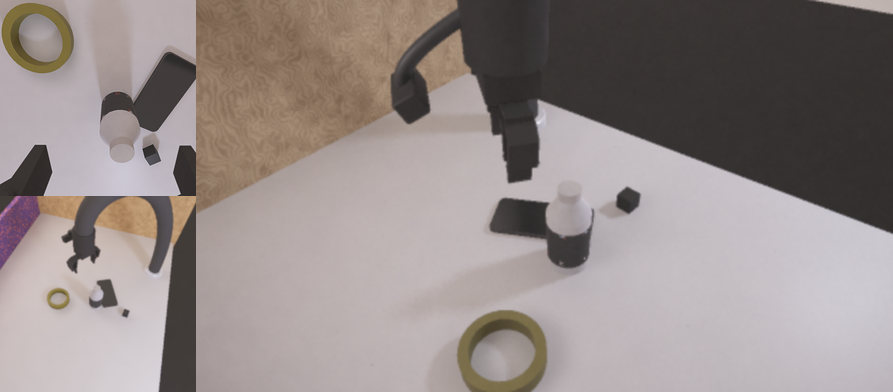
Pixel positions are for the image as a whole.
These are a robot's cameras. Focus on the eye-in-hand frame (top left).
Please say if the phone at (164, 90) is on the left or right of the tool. right
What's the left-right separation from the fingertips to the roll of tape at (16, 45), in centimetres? left 15.1 centimetres
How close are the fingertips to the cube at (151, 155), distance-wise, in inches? about 10.6 inches
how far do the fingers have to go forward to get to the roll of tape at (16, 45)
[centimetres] about 18.8 centimetres
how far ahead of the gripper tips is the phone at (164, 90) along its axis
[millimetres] about 199 millimetres
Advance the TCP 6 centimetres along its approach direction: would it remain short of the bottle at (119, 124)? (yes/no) yes
